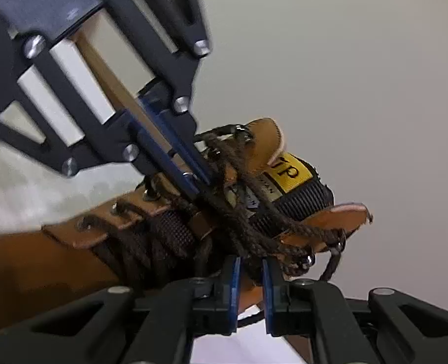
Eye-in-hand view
For the point at x=207, y=122 and the point at x=295, y=9, which is farther from the camera? the point at x=207, y=122
For the log: distance between the plain wall at x=421, y=43 and the point at x=419, y=235? Roughly is fine. Say it as you would aloud. ninety-five centimetres
What distance is there between the point at x=207, y=122 and the point at x=337, y=119? Roughly is fine. Say it as you would aloud. sixty-nine centimetres
What's the length of the vector from the point at x=343, y=99 to the point at x=313, y=37? Roughly is fine. Say it as you would aloud. thirty-four centimetres
Give an estimate of the distance between the point at x=295, y=9 and the point at x=393, y=92. Roughly is fine. Say it as you would aloud. sixty-three centimetres
Along the viewing direction, how far away is the plain wall at x=421, y=43? Roughly is fine. Say it as you would aloud. one hundred forty-five centimetres
Say whether the point at x=343, y=99 is located less than 120 centimetres from the camera that shot this. no
